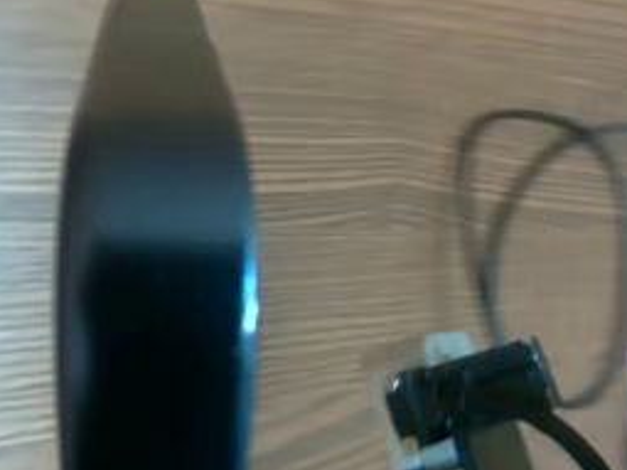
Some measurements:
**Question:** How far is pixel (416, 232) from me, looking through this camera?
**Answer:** Close to 44.1 centimeters.

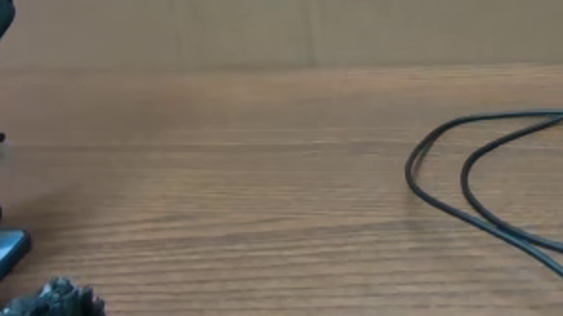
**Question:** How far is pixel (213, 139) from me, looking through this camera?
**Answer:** Close to 54.3 centimeters.

